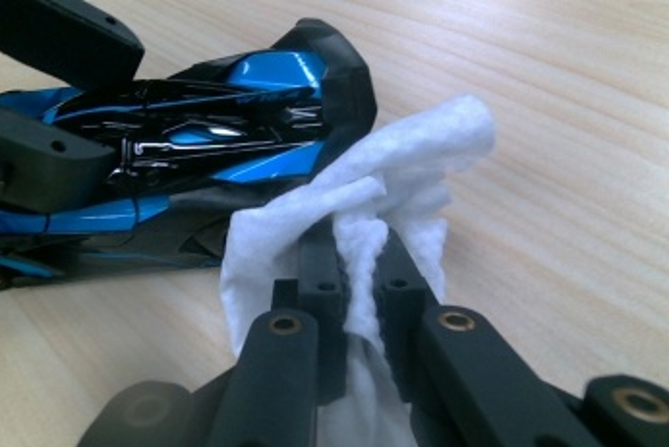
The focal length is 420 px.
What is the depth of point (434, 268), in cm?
8.8
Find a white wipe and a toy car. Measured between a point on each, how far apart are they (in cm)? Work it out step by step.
White wipe: at (379, 188), depth ≈ 8.0 cm
Toy car: at (209, 138), depth ≈ 10.7 cm
Difference across the image ≈ 4.2 cm
Depth difference = 10.7 - 8.0 = 2.7 cm
Total distance = sqrt(difference across the image^2 + depth difference^2) = sqrt(4.2^2 + 2.7^2) = 5.0 cm
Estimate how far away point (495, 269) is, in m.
0.11
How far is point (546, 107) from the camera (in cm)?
13.8
